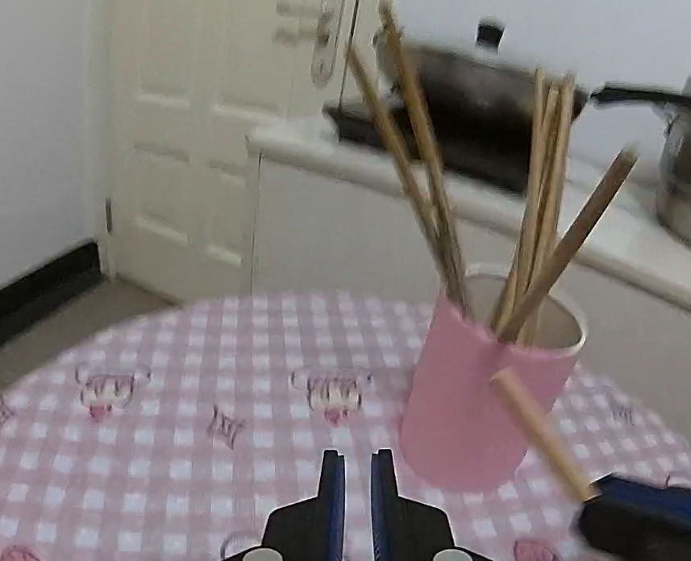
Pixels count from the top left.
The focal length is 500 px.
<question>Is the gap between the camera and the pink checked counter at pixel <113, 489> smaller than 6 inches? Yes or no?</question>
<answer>no</answer>
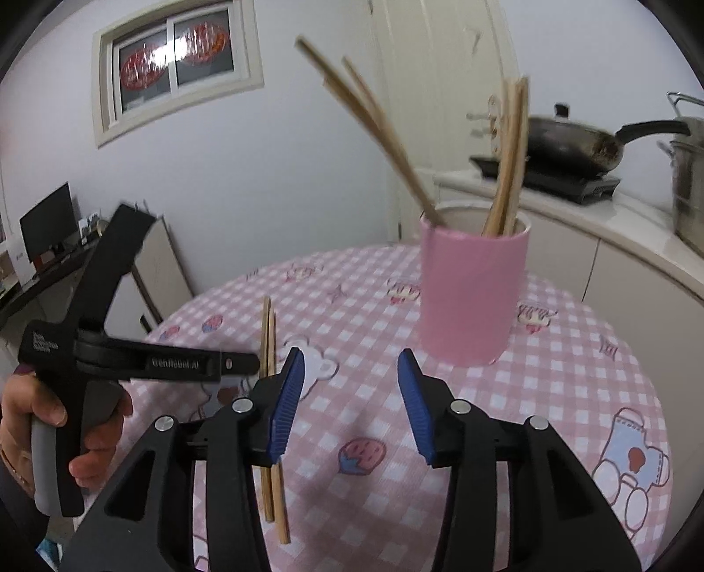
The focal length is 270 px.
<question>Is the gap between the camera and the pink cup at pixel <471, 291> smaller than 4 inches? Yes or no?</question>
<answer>no</answer>
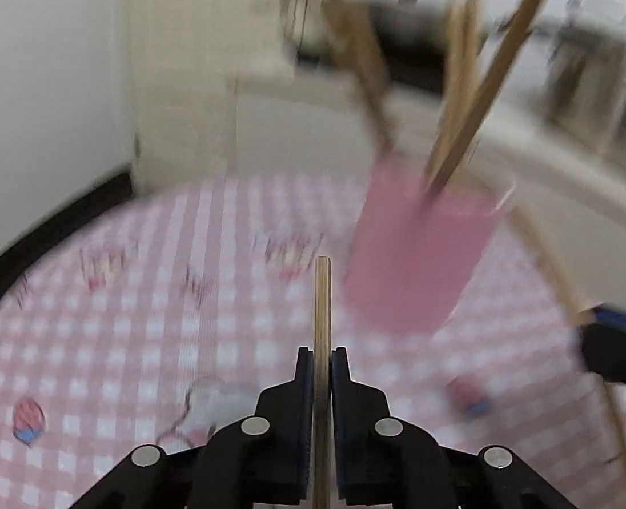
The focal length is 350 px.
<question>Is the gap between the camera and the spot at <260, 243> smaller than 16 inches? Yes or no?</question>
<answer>yes</answer>
